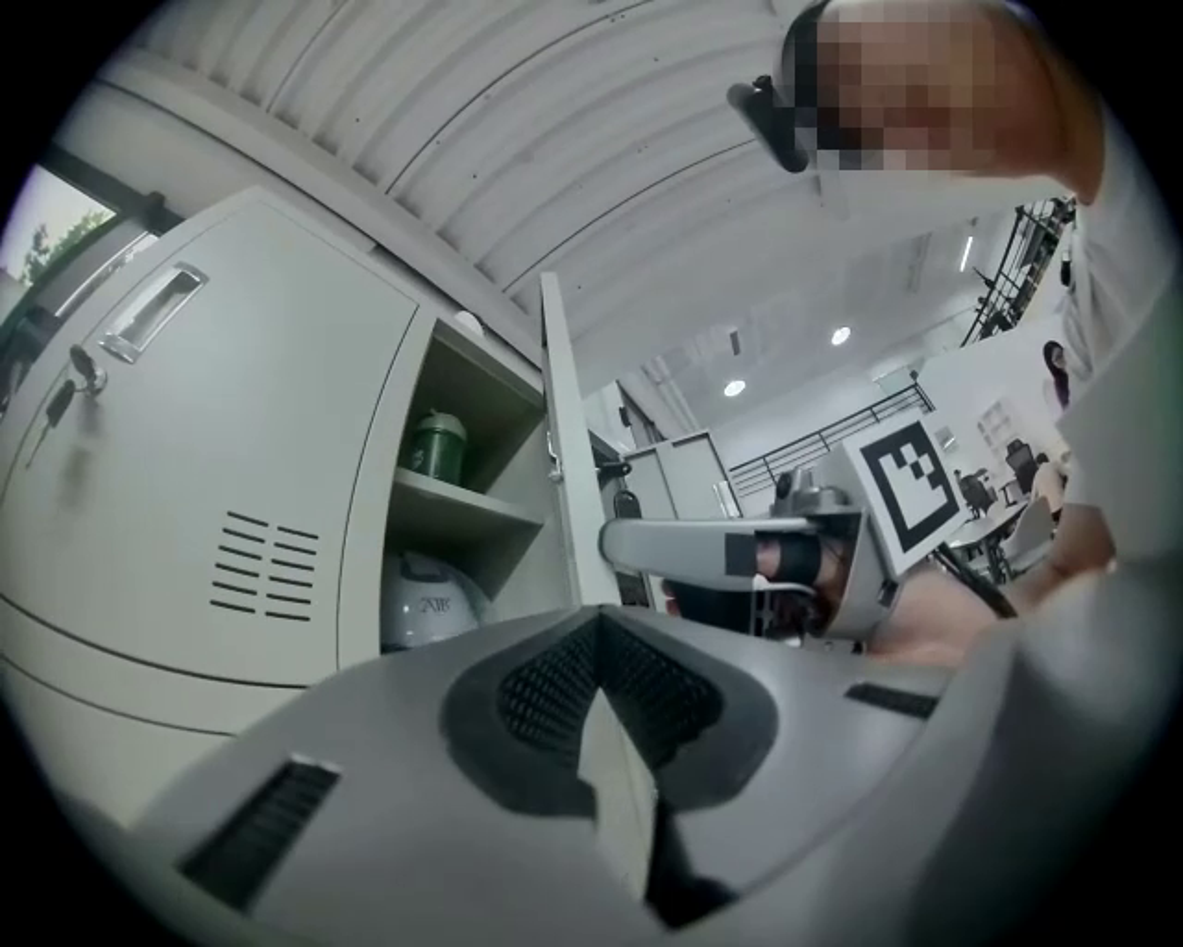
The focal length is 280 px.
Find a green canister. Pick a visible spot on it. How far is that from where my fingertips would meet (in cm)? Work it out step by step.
Where the fingertips would meet: at (613, 604), depth ≈ 11.0 cm
Green canister: at (435, 448), depth ≈ 37.0 cm
Forward = object depth − fingertip depth = 37.0 − 11.0 = 26.0 cm
Right of the fingertips ≈ -23.6 cm
Down from the fingertips ≈ -9.4 cm
Distance = √(forward² + right² + down²) = √(26.0² + (-23.6)² + (-9.4)²) = 36.3 cm
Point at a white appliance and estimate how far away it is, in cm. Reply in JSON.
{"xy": [431, 600], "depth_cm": 32.7}
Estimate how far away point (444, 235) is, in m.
0.913
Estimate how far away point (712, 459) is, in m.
0.674
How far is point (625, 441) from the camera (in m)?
2.410
